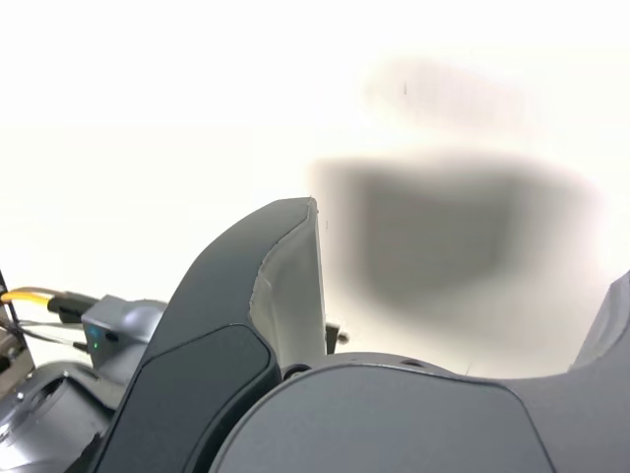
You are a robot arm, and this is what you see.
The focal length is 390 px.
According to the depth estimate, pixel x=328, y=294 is 260 mm from the camera.
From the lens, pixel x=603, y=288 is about 210 mm away.
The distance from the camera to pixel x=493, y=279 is 224 mm.
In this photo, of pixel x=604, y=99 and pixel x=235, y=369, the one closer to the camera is pixel x=235, y=369.
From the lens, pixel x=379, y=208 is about 220 mm away.
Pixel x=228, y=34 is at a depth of 191 mm.
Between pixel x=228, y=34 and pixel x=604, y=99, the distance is 177 mm.
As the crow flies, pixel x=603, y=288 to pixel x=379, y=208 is 131 mm.
